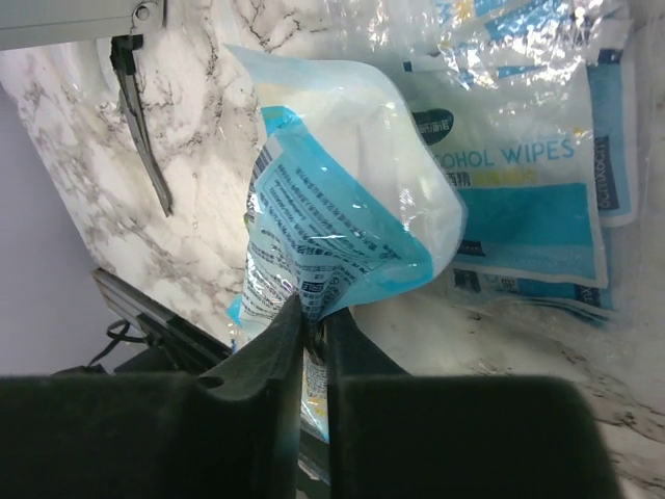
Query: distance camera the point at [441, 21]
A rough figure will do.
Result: That's 10 centimeters.
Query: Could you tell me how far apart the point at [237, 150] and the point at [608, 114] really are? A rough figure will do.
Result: Approximately 15 centimeters.
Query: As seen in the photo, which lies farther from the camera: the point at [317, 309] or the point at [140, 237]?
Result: Looks like the point at [140, 237].
